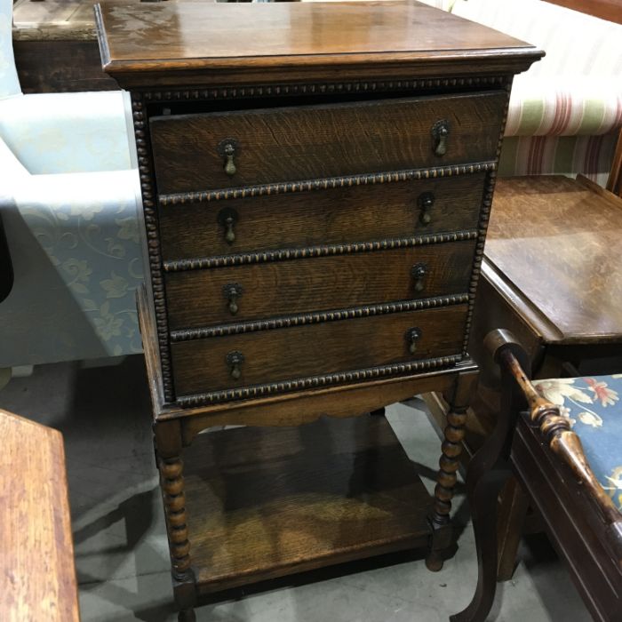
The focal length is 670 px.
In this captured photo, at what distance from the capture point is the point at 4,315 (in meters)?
1.56

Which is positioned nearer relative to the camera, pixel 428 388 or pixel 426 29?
pixel 426 29

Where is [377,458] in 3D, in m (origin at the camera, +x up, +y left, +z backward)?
(-0.36, -0.16, -1.64)

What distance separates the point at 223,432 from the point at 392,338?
71 cm

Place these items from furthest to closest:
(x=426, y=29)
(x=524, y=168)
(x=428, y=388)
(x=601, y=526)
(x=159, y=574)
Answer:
1. (x=524, y=168)
2. (x=159, y=574)
3. (x=428, y=388)
4. (x=426, y=29)
5. (x=601, y=526)

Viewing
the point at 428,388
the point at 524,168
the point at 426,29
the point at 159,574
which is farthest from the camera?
the point at 524,168

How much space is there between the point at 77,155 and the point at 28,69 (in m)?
0.90

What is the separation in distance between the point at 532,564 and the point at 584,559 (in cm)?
65

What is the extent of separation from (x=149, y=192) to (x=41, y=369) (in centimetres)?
141

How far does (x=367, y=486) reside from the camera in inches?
61.6

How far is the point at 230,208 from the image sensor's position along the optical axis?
0.96 metres

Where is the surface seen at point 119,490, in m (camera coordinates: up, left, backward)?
(-0.46, 0.49, -1.69)

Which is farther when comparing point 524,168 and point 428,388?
point 524,168

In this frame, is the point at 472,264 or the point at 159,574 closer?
the point at 472,264

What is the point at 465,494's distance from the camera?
5.57 feet

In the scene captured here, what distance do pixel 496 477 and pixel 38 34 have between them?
241 centimetres

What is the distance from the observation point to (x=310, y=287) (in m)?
1.07

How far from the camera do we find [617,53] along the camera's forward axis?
2305 millimetres

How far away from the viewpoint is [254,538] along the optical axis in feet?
4.69

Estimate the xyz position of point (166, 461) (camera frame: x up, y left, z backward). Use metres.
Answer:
(-0.26, 0.25, -1.16)

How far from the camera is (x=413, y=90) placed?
0.98 m

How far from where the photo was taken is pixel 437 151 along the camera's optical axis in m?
1.00

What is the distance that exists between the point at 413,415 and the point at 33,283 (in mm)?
1092
